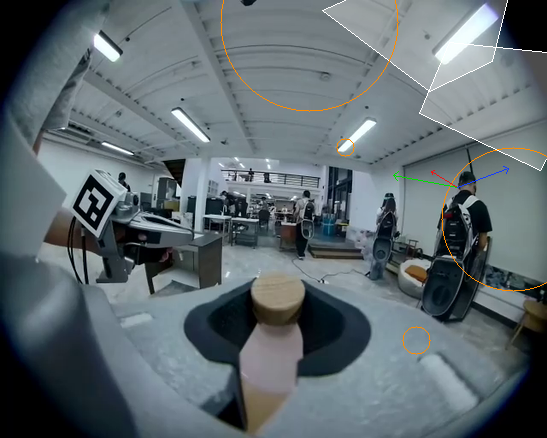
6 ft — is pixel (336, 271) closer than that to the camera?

no

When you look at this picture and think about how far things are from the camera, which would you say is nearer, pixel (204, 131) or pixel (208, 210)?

pixel (204, 131)

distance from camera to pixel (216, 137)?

9.8 ft

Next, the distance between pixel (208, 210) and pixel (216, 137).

7.4 ft

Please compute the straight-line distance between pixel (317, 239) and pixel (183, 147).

18.4 ft

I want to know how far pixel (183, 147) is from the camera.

11.3 ft

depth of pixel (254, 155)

12.2 ft

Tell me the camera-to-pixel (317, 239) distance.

14.5 ft

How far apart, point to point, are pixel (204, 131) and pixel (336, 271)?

14.6 ft

